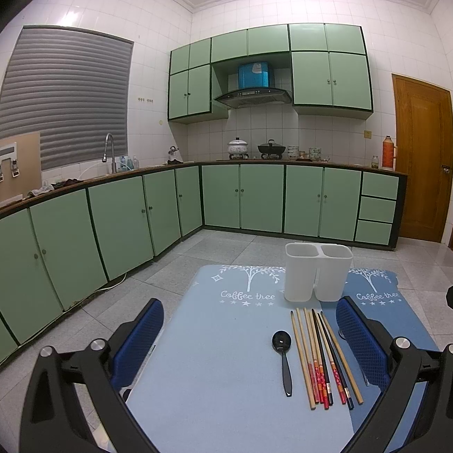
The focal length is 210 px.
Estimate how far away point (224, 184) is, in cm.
221.6
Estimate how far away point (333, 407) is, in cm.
22.6
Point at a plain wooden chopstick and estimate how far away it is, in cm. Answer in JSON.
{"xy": [305, 367], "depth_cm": 30.6}
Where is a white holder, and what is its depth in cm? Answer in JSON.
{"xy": [301, 260], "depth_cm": 43.5}
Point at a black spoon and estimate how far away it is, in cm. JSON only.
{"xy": [281, 340], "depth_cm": 35.7}
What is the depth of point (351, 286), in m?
0.527
